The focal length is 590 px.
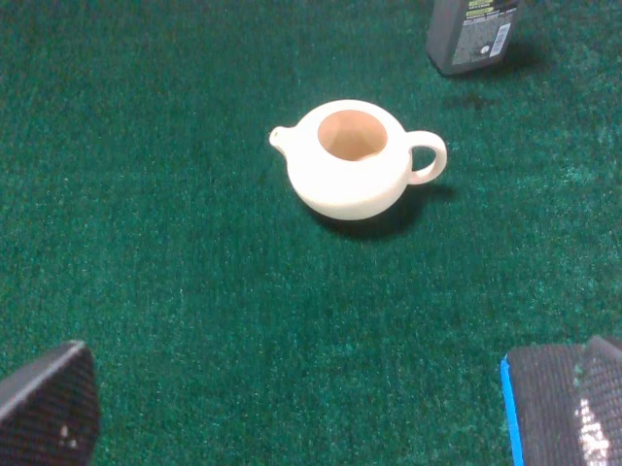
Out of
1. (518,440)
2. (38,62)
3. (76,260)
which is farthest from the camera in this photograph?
(38,62)

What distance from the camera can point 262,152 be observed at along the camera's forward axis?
453 millimetres

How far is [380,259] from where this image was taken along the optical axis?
1.304ft

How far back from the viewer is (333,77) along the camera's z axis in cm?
50.3

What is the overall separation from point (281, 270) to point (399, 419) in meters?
0.122

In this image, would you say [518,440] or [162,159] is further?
[162,159]

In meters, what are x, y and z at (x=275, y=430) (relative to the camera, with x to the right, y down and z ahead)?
(-0.023, 0.109, 0.331)

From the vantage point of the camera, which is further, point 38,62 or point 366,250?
point 38,62

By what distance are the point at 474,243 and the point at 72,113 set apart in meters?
0.327

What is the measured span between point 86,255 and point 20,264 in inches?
1.63

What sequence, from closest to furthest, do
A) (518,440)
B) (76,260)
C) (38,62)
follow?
(518,440) < (76,260) < (38,62)

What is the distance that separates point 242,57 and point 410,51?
147 millimetres

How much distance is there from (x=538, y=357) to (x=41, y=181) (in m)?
0.359

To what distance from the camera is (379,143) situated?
1.316ft

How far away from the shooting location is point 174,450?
1.060 ft

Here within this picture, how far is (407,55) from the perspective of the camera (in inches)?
20.43

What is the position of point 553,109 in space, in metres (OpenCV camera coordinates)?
(0.192, -0.103, 0.481)

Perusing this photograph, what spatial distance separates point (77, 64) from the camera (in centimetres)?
50.8

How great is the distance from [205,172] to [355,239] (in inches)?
4.93

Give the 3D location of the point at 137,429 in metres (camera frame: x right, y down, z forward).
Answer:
(-0.099, 0.107, 0.329)

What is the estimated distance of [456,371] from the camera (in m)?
0.352

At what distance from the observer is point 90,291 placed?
1.249ft

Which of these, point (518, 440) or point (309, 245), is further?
point (309, 245)
